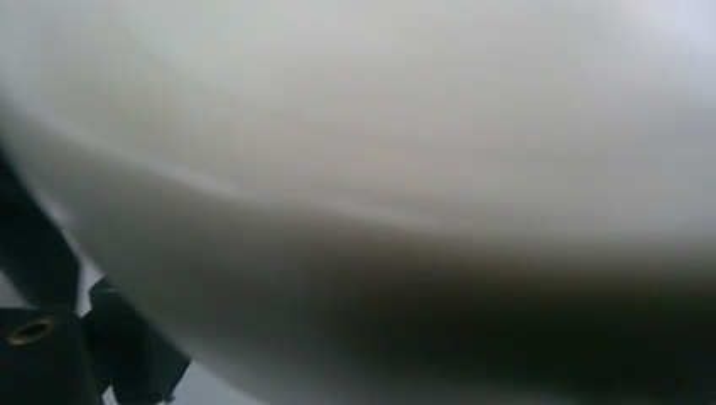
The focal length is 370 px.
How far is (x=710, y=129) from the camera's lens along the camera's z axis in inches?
8.21
